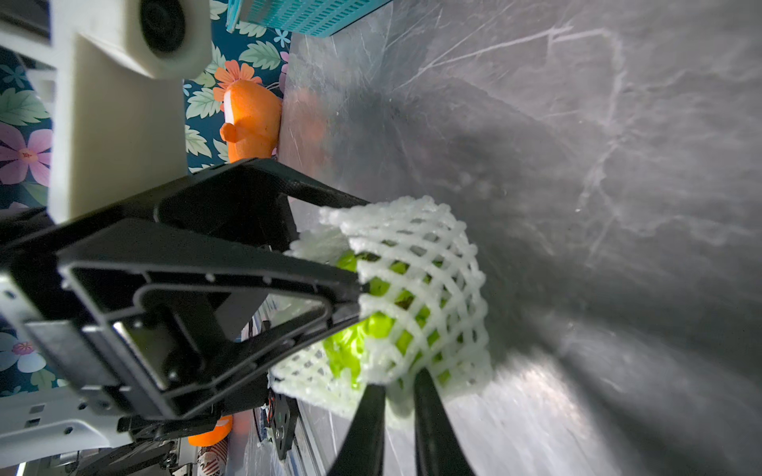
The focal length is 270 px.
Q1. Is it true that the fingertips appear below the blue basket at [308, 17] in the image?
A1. Yes.

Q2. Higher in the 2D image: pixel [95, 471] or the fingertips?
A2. The fingertips.

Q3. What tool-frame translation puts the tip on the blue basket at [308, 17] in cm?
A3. 8.8 cm left / 14.8 cm up / 26.3 cm forward.

